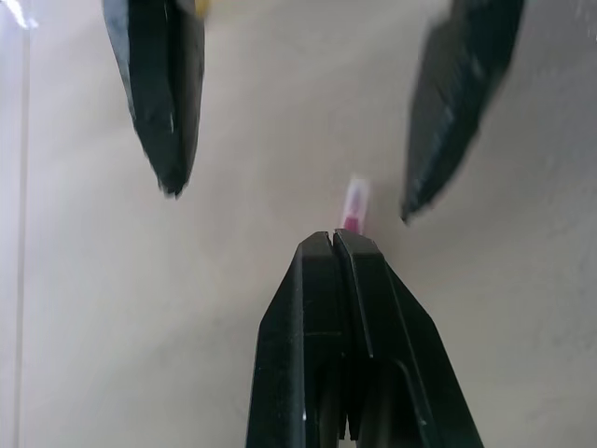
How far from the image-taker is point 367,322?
0.061 metres

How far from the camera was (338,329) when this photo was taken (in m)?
0.061

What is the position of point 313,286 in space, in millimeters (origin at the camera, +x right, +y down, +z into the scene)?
(3, 11, 68)

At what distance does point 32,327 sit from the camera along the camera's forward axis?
206 millimetres

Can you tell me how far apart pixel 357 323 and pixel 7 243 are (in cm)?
26.8

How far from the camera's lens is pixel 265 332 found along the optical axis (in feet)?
0.207

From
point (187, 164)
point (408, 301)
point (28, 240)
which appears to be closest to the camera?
point (408, 301)

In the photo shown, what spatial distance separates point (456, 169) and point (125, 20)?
7.7 centimetres

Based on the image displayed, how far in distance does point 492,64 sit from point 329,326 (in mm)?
62

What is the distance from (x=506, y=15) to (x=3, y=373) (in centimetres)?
27.0

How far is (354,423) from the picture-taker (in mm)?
64

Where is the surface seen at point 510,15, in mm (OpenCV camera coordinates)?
(42, -42, 72)

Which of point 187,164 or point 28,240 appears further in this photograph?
point 28,240

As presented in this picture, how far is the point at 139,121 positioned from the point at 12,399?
198 millimetres

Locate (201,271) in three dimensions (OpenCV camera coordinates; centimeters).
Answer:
(-4.8, 2.2, 18.0)

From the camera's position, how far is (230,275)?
174 mm

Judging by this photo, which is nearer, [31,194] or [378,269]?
[378,269]

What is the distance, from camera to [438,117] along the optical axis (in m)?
0.081

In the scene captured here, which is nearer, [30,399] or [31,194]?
[30,399]

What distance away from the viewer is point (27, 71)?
12.48 inches

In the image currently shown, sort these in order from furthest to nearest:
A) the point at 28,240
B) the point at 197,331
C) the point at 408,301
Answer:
1. the point at 28,240
2. the point at 197,331
3. the point at 408,301

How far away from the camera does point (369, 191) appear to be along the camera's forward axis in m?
0.158

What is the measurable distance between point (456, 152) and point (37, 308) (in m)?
0.234
